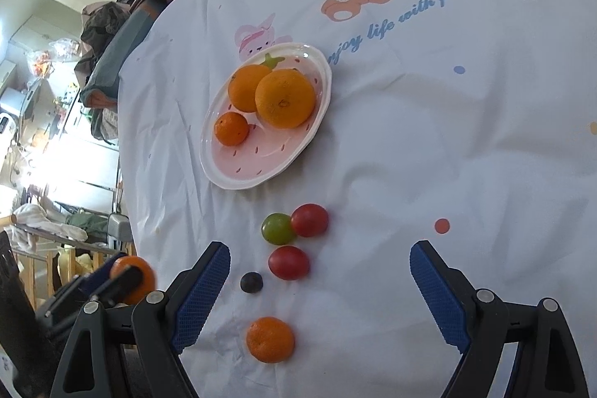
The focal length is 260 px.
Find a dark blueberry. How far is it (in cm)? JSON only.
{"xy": [250, 282], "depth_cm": 23.6}
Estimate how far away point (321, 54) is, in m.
0.261
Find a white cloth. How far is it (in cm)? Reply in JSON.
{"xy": [503, 112], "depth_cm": 15.7}
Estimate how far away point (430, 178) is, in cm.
18.0
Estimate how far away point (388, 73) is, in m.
0.222
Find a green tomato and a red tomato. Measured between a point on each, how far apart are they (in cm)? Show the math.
Green tomato: at (275, 229), depth ≈ 23.0 cm
Red tomato: at (310, 218), depth ≈ 21.5 cm
Offset in the image plane ≈ 3.5 cm
Depth offset = 23.0 - 21.5 = 1.5 cm
Distance = sqrt(offset in the image plane^2 + depth offset^2) = sqrt(3.5^2 + 1.5^2) = 3.8 cm
